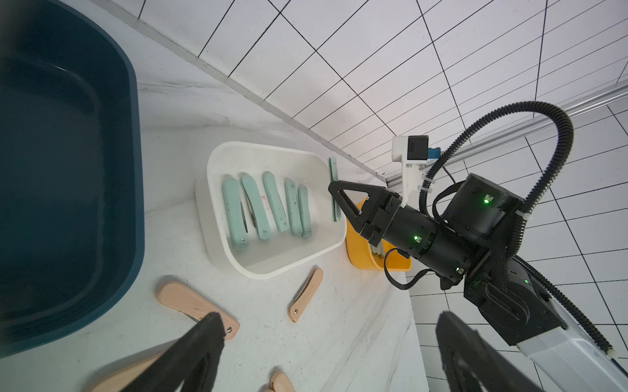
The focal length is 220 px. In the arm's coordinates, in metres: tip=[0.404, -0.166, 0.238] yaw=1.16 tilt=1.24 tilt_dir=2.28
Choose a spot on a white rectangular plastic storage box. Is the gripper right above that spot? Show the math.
White rectangular plastic storage box: at (271, 256)
Going straight down, the gripper lands at: (149, 333)
Gap right in the picture ≈ 0.125 m
Gap up in the picture ≈ 0.098 m
Picture right, in the arm's axes = (cos(yaw), sin(yaw)) = (cos(1.16), sin(1.16)) = (0.399, 0.917)
Picture up, in the arm's axes = (-sin(yaw), cos(yaw)) = (-0.917, 0.399)
Move = gap right · picture right + gap up · picture up = 0.125 · (0.399, 0.917) + 0.098 · (-0.917, 0.399) = (-0.040, 0.154) m
Goal = tip + move = (0.404, -0.166) + (-0.040, 0.154) = (0.364, -0.012) m
Distance to move = √((-0.040)² + 0.154²) = 0.159 m
Lined up (within 0.02 m)? 0.159 ≥ 0.02, so no
